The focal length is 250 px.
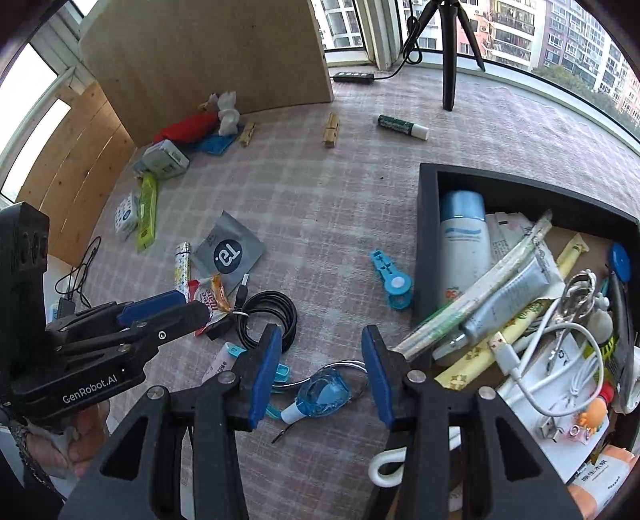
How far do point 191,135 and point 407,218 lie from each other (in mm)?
349

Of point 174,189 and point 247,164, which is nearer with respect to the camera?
point 247,164

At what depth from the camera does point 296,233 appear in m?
0.24

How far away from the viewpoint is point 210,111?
337 mm

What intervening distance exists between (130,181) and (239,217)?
39.4 cm

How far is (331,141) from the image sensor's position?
0.26 metres

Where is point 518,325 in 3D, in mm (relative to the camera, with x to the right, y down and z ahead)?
(142, 43, 131)

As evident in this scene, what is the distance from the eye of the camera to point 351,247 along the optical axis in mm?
220

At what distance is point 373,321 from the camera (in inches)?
7.63

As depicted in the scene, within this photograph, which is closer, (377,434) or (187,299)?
(377,434)

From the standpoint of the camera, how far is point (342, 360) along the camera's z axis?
189mm

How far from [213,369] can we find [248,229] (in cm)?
14.9

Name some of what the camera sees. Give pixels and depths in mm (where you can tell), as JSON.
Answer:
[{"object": "coiled black cable", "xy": [268, 316]}, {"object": "checked cloth", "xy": [320, 208], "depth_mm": 243}, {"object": "white cable", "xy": [560, 360]}, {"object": "blue clip", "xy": [394, 284], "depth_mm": 171}, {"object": "black container", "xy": [426, 240], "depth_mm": 156}, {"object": "blue cap", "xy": [463, 205], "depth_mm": 172}]

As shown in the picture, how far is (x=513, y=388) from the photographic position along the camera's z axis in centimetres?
10.2

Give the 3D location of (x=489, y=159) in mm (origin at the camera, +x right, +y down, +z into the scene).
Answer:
(191, -121, 213)

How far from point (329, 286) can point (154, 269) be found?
0.810 feet

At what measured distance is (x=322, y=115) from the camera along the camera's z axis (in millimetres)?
298

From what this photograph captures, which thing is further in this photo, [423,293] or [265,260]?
[265,260]
